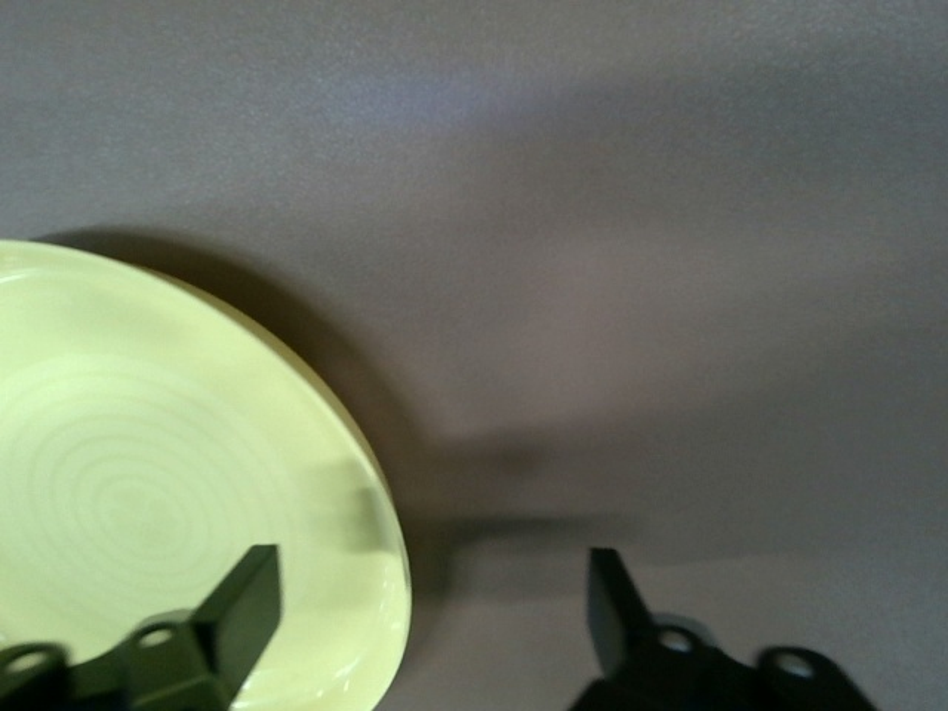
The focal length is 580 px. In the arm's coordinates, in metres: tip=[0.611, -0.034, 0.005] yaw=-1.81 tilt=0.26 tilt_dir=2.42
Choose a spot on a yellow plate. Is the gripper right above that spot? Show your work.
Yellow plate: at (169, 437)
Spot straight below the gripper: (443, 551)
Error right in the picture ≈ -0.078 m
Error up in the picture ≈ 0.037 m
Picture right, in the arm's axes = (cos(yaw), sin(yaw)) = (cos(-1.81), sin(-1.81)) = (-0.237, -0.972)
Picture up, in the arm's axes = (-sin(yaw), cos(yaw)) = (0.972, -0.237)
Move = error right * picture right + error up * picture up = -0.078 * (-0.237, -0.972) + 0.037 * (0.972, -0.237) = (0.054, 0.067) m
Target = tip + move = (0.611, -0.034) + (0.054, 0.067) = (0.665, 0.033) m
Distance to move = sqrt(0.054^2 + 0.067^2) = 0.086 m
Lined up (within 0.02 m)? 0.086 >= 0.02, so no
